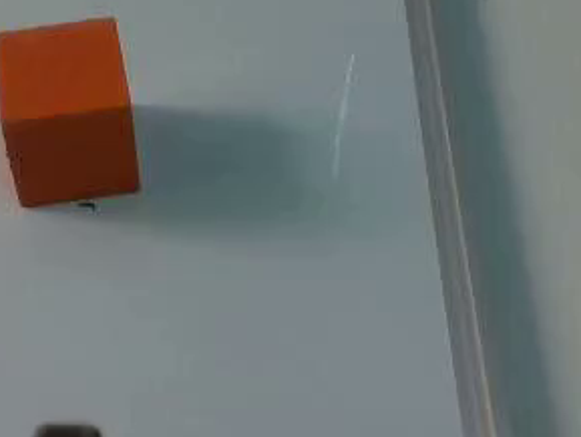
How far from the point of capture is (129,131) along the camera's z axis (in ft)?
1.48

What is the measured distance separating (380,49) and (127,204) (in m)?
0.13

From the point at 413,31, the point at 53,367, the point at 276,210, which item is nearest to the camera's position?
the point at 53,367

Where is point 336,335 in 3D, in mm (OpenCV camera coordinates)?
(16, 42, 444)

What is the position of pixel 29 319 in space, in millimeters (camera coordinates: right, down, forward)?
(-96, 37, 447)

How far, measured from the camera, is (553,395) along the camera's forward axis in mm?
436

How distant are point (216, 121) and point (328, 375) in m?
0.13

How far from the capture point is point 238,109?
511 millimetres

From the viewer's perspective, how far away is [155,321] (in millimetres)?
447

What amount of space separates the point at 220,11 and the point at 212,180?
0.324 feet

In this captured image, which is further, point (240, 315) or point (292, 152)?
point (292, 152)

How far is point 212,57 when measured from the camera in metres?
0.53

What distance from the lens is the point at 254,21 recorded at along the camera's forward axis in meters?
0.55

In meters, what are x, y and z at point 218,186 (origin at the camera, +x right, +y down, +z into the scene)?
(-0.028, -0.013, 0.486)

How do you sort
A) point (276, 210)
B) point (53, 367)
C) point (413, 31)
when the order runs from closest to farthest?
point (53, 367) → point (276, 210) → point (413, 31)

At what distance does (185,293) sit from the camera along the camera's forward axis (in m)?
0.45

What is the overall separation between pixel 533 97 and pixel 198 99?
0.14 metres

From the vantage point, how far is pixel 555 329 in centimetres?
45.3

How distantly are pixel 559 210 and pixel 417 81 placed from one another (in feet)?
0.27

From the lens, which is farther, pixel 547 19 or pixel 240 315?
pixel 547 19

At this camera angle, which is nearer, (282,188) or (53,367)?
(53,367)

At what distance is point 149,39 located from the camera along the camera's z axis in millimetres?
538
